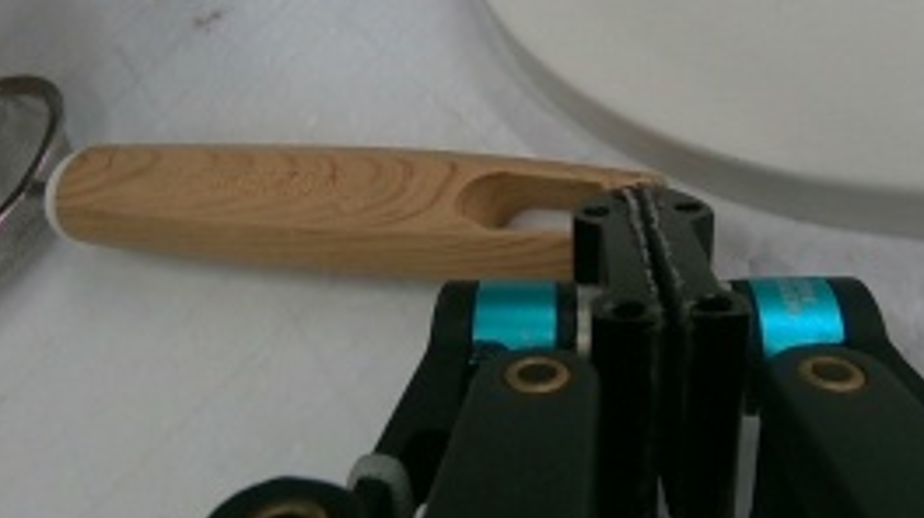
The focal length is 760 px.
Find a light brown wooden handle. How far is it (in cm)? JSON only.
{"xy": [358, 211], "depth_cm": 12.3}
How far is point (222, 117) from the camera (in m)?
0.173
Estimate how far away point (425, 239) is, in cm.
12.0
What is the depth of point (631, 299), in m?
0.070
